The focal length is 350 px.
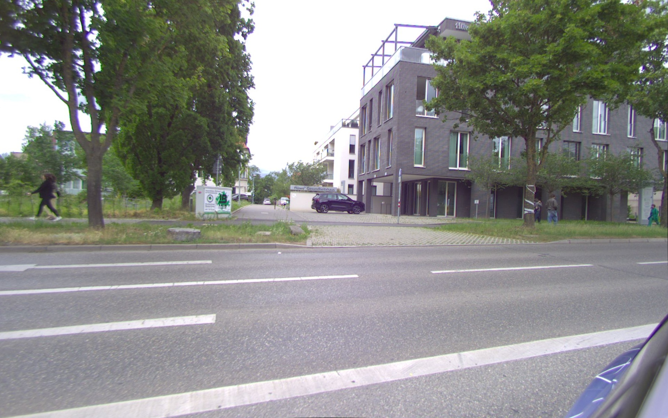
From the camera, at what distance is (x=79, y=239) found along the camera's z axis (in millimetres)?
8026

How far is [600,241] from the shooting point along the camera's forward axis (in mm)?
12299

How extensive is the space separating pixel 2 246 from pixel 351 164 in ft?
127

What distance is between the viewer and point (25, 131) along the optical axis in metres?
56.8

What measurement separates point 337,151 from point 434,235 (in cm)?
3046

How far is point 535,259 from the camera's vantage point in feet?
27.8

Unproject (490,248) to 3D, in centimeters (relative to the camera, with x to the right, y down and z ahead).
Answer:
(470, 122, 1007)

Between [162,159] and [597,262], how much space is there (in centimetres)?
1609

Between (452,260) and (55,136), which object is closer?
(452,260)

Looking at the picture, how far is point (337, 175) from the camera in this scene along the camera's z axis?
4188 cm

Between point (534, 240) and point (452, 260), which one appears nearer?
point (452, 260)

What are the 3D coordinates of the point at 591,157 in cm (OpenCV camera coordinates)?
(1904, -329, 2511)

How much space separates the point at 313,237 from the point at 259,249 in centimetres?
277

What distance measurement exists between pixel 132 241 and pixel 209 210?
7419 mm

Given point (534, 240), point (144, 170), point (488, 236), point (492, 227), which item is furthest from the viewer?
point (144, 170)

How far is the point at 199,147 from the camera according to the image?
16536mm

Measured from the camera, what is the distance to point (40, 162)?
24244mm

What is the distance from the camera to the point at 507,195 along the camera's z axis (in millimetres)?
27254

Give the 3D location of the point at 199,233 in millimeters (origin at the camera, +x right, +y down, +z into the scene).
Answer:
(-3741, 774, 9913)

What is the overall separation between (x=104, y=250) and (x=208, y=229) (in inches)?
151

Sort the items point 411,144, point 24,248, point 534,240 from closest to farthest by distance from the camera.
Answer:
point 24,248 → point 534,240 → point 411,144

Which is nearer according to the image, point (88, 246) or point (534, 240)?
point (88, 246)

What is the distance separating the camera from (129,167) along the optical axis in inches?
615
